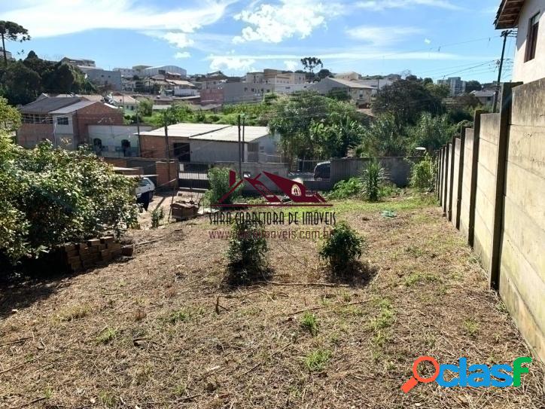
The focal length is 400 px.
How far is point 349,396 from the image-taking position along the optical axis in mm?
2865

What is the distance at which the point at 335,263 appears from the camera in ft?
17.7

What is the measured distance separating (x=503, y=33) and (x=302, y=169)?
11.7 m

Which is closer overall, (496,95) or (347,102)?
(496,95)

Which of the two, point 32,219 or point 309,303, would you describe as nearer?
point 309,303

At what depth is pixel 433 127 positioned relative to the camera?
860 inches

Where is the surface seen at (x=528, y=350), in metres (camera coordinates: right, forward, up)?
(1.93, 2.98, -1.10)

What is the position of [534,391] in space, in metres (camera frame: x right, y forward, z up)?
(1.73, 2.62, -1.23)

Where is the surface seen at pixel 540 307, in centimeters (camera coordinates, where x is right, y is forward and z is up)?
(185, 272, -71)

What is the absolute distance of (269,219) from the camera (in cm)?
1012

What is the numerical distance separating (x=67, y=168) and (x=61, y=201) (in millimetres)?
1187

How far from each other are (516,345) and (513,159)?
5.10ft

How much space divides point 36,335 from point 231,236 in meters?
2.57

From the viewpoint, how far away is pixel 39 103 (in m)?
37.1

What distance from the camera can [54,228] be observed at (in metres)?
7.01

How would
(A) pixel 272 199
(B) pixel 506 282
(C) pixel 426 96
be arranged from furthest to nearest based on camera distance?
(C) pixel 426 96 → (A) pixel 272 199 → (B) pixel 506 282

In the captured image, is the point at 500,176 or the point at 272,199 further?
the point at 272,199

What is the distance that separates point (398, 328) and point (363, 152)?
2079 centimetres

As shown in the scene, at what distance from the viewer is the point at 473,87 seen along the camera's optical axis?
71188 millimetres

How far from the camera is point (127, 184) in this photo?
9.26 m

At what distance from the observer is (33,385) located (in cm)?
343

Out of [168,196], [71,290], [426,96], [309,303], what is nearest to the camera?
[309,303]

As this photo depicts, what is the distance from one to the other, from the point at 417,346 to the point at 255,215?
10.9 feet
